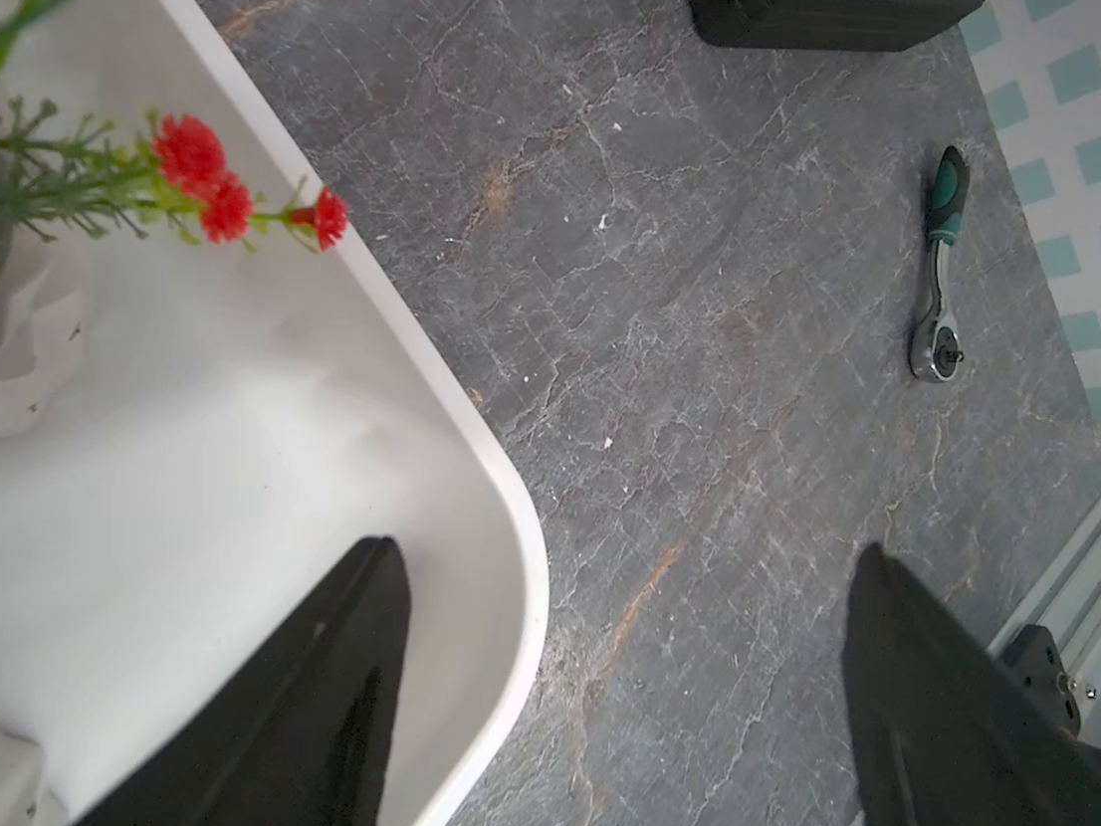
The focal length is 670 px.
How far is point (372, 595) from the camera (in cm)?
8.4
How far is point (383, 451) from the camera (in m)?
0.193
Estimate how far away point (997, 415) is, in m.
0.432
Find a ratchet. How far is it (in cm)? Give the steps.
Pixel: (942, 260)
Opposite edges: (935, 382), (943, 150)
Span in the image = sqrt((943 - 935)^2 + (382 - 150)^2) = 232 px
Physical span: about 14.8 cm
Distance from the camera = focal length * physical span / span in the image = 670 * 14.8 / 232 = 42.7 cm
